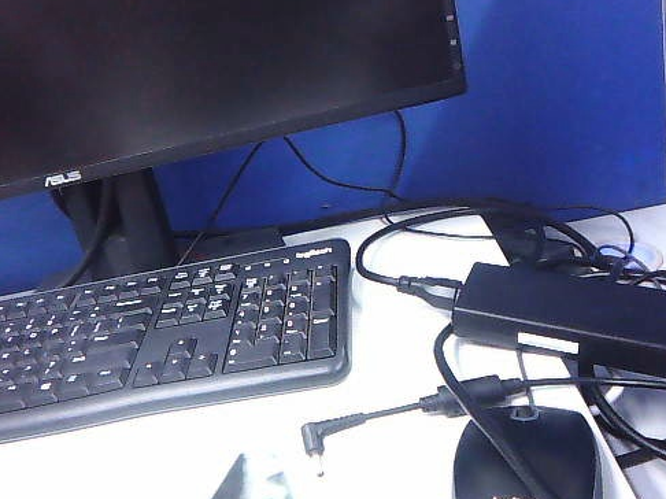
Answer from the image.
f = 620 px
How far into the scene is the point at (599, 257), counting from the camera? [millimetres] Roughly is fine.
Answer: The range from the camera to the point at (599, 257) is 549 mm.
How far into the scene is the black mouse @ (494, 473), counting from the camera? [millimetres] Roughly is fine.
Answer: The range from the camera to the black mouse @ (494, 473) is 277 mm.
How far into the scene is the power adapter @ (572, 315), counting from the camera? [millimetres] Roughly is fine.
Answer: The range from the camera to the power adapter @ (572, 315) is 383 mm.
How far into the scene is the point at (333, 258), counting from the camera? [millimetres] Roughly is fine.
Answer: The range from the camera to the point at (333, 258) is 503 mm.
How far into the scene is the point at (150, 226), counting from the camera? [millimetres] Roughly is fine.
Answer: The range from the camera to the point at (150, 226) is 545 mm.
